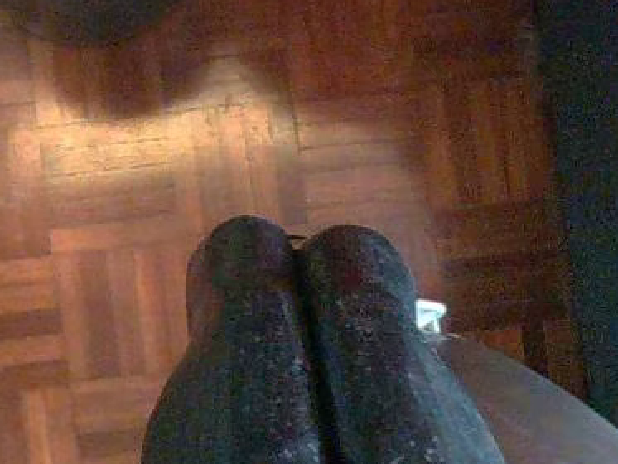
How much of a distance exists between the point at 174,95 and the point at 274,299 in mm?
585

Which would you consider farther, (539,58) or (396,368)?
(539,58)

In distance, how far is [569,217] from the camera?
0.663m

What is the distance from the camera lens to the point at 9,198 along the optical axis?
0.603m

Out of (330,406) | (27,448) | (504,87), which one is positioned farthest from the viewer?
(504,87)

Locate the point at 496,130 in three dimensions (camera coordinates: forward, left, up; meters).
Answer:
(0.678, -0.183, 0.101)

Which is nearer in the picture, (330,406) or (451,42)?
(330,406)

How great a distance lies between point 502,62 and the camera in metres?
0.680

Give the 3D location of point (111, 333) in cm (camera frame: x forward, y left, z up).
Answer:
(61.7, 18.5, -9.6)

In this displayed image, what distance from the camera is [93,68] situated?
61.6 centimetres

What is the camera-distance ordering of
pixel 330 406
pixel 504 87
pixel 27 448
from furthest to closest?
pixel 504 87, pixel 27 448, pixel 330 406

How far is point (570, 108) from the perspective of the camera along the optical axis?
630 millimetres

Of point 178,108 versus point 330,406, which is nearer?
point 330,406

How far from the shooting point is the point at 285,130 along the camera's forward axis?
64.4 cm

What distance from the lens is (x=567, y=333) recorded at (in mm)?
691

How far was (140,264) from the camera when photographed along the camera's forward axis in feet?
2.038

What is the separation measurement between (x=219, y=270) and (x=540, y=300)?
0.654 meters

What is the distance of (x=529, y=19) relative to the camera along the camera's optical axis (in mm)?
681

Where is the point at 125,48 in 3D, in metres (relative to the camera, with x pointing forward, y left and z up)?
(0.621, 0.174, 0.174)

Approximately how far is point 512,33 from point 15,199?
0.509 m

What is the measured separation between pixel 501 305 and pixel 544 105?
203 millimetres

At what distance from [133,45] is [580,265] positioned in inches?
18.59

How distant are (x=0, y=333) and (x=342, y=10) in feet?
1.469
